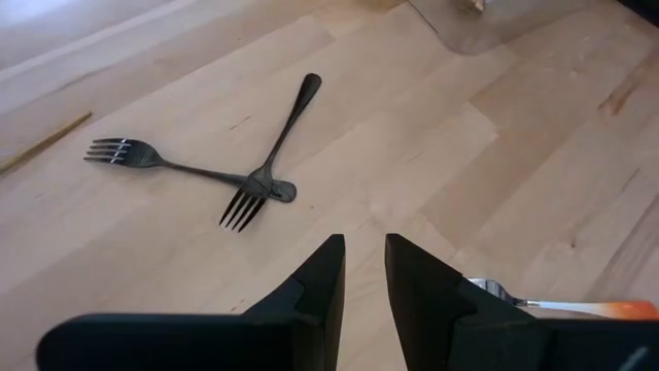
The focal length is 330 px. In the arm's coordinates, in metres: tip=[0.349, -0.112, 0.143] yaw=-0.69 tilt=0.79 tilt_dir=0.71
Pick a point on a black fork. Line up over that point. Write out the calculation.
Black fork: at (248, 200)
Going straight down, the gripper lands at: (312, 300)
Gap right in the picture ≈ -0.054 m
Gap up in the picture ≈ 0.077 m
Picture right, in the arm's axes = (cos(yaw), sin(yaw)) = (cos(-0.69), sin(-0.69)) = (0.771, -0.637)
Picture up, in the arm's axes = (-sin(yaw), cos(yaw)) = (0.637, 0.771)
Move = gap right · picture right + gap up · picture up = -0.054 · (0.771, -0.637) + 0.077 · (0.637, 0.771) = (0.007, 0.094) m
Goal = tip + move = (0.349, -0.112) + (0.007, 0.094) = (0.356, -0.018) m
Length of the move = √(0.007² + 0.094²) = 0.094 m
Lined up before moving (within 0.02 m)? 0.094 ≥ 0.02, so no
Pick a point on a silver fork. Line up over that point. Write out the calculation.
Silver fork: at (639, 309)
Going straight down, the gripper lands at: (312, 300)
Gap right in the picture ≈ 0.259 m
Gap up in the picture ≈ -0.006 m
Picture right, in the arm's axes = (cos(yaw), sin(yaw)) = (cos(-0.69), sin(-0.69)) = (0.771, -0.637)
Picture up, in the arm's axes = (-sin(yaw), cos(yaw)) = (0.637, 0.771)
Move = gap right · picture right + gap up · picture up = 0.259 · (0.771, -0.637) + (-0.006) · (0.637, 0.771) = (0.196, -0.170) m
Goal = tip + move = (0.349, -0.112) + (0.196, -0.170) = (0.545, -0.282) m
Length of the move = √(0.196² + (-0.170)²) = 0.259 m
Lined up before moving (within 0.02 m)? 0.259 ≥ 0.02, so no
